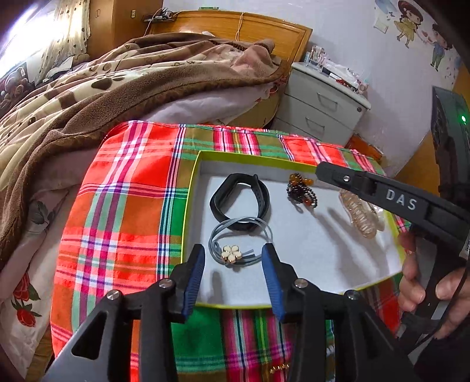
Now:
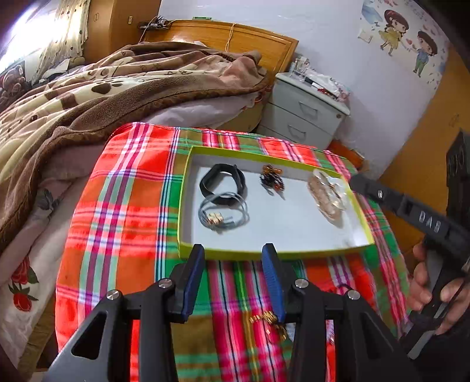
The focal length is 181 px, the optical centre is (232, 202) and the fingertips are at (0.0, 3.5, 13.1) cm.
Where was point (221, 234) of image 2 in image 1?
[239, 271]
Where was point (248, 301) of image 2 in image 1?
[269, 351]
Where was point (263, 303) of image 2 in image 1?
[286, 352]
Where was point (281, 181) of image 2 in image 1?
[313, 194]
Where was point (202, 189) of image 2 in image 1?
[214, 210]
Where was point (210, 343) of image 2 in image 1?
out of view
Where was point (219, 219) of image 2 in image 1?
[236, 256]
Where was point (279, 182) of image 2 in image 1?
[310, 196]
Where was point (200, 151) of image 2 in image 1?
[211, 157]
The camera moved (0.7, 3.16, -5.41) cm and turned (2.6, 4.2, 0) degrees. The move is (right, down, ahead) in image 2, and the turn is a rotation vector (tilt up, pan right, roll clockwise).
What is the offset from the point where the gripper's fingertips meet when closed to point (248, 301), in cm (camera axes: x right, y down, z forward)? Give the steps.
Same point in image 1: (269, 351)
Lens distortion: too large to triangulate
Depth by eye ≈ 16.2 cm
Right of the camera ≈ 1.6 cm
Down from the camera ≈ 10.0 cm
From the fingertips = (right, down, depth) - fingertips = (1.6, 10.0, 16.2) - (0.0, 3.5, 13.1) = (1.6, 6.5, 3.1) cm
Is that point where the fingertips would close? no
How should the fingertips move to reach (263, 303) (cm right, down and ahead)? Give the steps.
Same point in image 1: (286, 352)
Lens distortion: too large to triangulate
Depth by eye ≈ 16.3 cm
Right of the camera ≈ 3.2 cm
Down from the camera ≈ 10.4 cm
From the fingertips = (right, down, depth) - fingertips = (3.2, 10.4, 16.3) - (0.0, 3.5, 13.1) = (3.2, 6.9, 3.2) cm
Is that point where the fingertips would close? no
